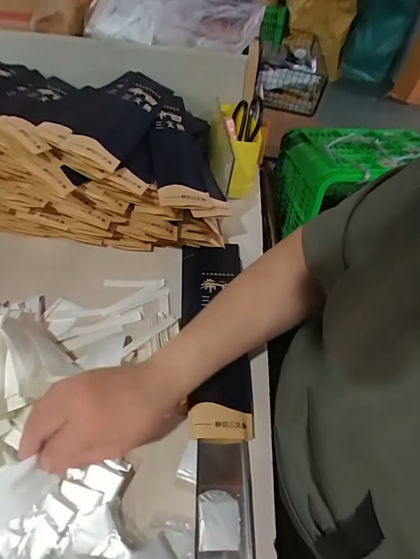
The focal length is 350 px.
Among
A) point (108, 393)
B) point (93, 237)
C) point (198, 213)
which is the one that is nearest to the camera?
point (108, 393)

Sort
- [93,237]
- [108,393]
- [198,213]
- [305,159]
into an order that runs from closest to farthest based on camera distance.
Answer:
[108,393], [198,213], [93,237], [305,159]

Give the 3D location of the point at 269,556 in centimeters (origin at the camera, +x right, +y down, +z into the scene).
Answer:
(5.8, 26.8, 34.1)

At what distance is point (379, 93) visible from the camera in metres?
2.291

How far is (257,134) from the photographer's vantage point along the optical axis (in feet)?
1.934

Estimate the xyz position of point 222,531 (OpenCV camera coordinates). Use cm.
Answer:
(1.2, 24.1, 33.7)

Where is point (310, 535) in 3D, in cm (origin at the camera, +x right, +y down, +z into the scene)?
(9.7, 24.6, 34.0)

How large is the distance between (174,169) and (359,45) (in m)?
2.309

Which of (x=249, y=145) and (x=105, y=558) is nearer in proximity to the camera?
(x=105, y=558)

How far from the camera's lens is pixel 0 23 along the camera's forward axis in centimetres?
62.4

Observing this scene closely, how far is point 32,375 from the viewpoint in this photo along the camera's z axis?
385 millimetres

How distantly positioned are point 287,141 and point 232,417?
0.777 meters

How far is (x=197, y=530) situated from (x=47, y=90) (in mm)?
674

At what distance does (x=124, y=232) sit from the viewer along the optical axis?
54.8 cm

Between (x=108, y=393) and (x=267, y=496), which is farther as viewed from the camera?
(x=267, y=496)

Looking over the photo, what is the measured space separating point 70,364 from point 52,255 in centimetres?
19.3

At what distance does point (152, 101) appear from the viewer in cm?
57.8

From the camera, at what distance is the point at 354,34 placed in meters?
2.240

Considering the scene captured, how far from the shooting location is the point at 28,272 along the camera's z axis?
1.737 feet

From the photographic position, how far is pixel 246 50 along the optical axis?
2.044ft

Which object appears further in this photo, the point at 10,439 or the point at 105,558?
the point at 10,439

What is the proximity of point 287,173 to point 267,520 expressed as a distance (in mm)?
852

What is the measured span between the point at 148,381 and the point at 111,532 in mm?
145
